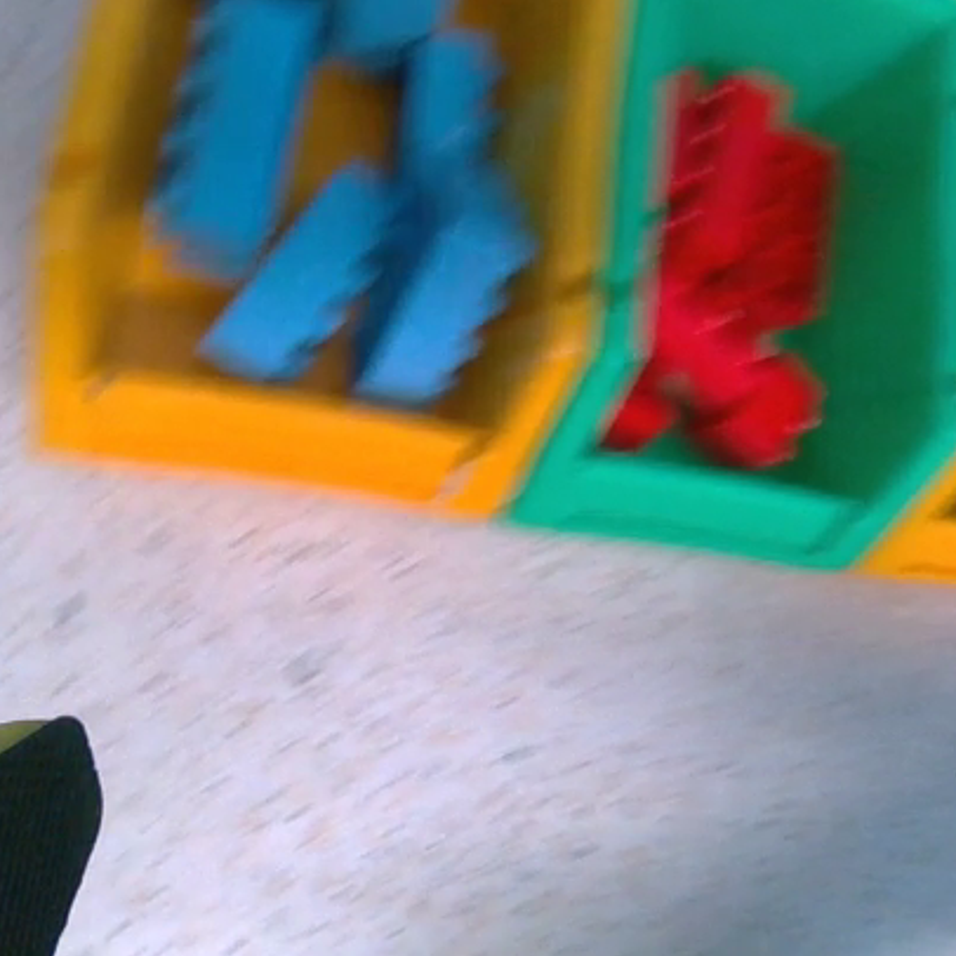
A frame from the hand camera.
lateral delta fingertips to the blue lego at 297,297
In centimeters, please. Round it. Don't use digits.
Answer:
six centimetres left
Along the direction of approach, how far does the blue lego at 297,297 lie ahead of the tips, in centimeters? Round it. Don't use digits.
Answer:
sixteen centimetres
